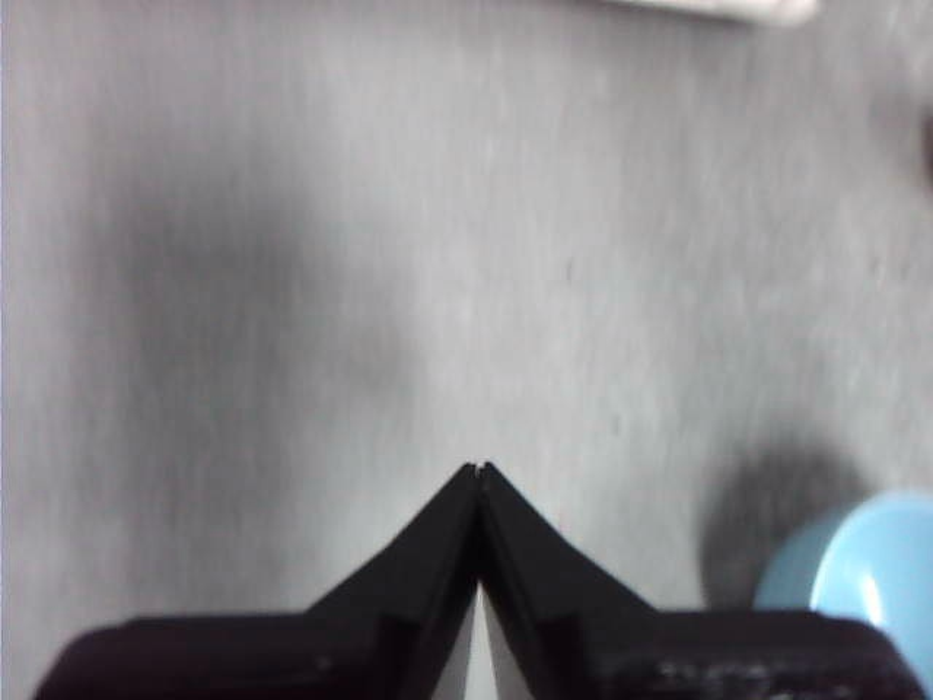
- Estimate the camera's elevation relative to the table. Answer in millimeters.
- 245 mm
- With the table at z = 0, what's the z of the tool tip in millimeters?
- 127 mm
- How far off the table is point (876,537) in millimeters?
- 16 mm
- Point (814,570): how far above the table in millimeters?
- 38 mm
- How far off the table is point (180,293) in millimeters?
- 0 mm
